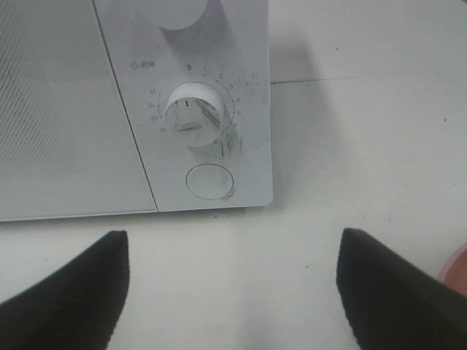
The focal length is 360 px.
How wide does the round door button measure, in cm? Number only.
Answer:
3.5
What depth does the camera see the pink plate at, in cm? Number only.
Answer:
22.0
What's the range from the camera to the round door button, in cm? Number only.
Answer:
27.2
